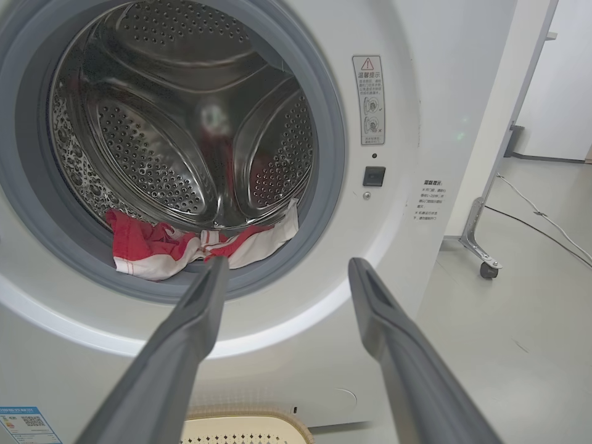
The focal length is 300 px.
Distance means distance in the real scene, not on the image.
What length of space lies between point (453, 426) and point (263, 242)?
13.44 inches

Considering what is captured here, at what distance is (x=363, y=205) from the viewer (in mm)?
318

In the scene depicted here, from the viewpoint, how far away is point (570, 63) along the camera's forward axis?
2.521m

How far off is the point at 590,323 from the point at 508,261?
32.2 cm

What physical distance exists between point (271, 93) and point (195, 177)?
226 mm

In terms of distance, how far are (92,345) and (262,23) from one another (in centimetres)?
36.7

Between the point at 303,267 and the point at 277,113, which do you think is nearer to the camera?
the point at 303,267

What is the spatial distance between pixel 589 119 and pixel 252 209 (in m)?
3.635

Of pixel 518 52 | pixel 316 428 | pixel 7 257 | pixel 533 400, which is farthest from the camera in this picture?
pixel 518 52

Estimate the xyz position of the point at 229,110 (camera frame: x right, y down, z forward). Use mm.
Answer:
(-123, -203, 562)

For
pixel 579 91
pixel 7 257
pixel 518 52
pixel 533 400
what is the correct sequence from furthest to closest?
pixel 579 91, pixel 518 52, pixel 533 400, pixel 7 257

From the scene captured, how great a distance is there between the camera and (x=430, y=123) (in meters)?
0.274

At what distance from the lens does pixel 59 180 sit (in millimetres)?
330

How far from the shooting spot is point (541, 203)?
5.698 feet

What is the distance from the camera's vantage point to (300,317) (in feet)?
1.194

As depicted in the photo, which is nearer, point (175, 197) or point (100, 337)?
point (100, 337)

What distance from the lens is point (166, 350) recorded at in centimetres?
6.8

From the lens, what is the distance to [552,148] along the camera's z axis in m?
2.866

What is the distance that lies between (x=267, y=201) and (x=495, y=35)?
0.487 m

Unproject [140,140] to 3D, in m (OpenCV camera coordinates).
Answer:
(-0.304, -0.158, 0.591)

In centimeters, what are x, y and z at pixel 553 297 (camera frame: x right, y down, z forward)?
(81.2, 23.8, 91.9)

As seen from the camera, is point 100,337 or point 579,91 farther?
point 579,91

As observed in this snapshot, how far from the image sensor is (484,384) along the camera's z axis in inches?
24.16
